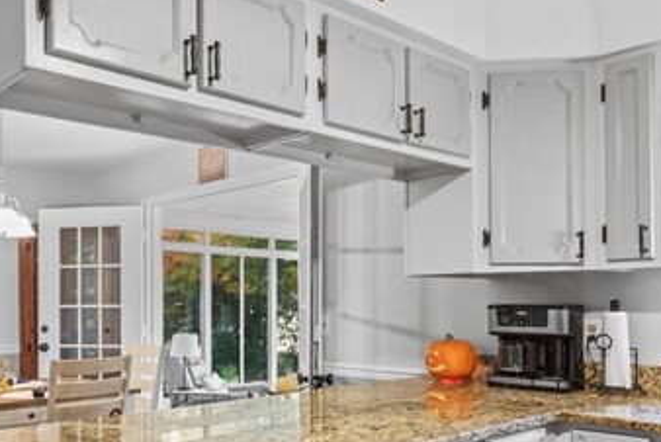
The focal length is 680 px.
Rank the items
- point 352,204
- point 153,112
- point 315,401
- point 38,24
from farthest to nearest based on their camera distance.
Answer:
point 352,204
point 315,401
point 153,112
point 38,24

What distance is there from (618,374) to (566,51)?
1264mm

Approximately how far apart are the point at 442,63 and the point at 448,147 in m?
0.32

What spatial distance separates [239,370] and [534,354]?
5.42m

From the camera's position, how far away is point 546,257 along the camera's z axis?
9.21 feet

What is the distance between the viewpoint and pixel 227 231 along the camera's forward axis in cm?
727

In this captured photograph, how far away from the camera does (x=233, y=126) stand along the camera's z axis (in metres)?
2.17

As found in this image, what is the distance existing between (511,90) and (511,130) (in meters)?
0.16

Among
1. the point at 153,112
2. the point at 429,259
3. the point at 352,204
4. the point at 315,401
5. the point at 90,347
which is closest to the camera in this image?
the point at 153,112

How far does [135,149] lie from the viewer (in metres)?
5.70

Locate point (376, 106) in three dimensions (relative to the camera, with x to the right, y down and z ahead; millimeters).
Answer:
(149, -390, 2448)

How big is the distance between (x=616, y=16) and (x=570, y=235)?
0.84m

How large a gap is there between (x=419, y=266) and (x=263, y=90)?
4.21ft

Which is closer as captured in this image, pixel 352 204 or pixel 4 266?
pixel 352 204

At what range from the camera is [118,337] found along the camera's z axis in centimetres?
574

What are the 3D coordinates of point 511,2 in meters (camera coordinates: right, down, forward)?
(0.70, -0.85, 2.91)

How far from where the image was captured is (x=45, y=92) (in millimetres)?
1734

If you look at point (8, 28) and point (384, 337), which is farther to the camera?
point (384, 337)

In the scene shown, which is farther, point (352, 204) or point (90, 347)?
point (90, 347)

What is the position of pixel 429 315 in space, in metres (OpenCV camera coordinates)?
(0.46, 0.46, 3.33)

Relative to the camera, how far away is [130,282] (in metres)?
5.71

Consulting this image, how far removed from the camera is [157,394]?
4.03m

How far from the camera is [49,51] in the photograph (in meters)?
1.56
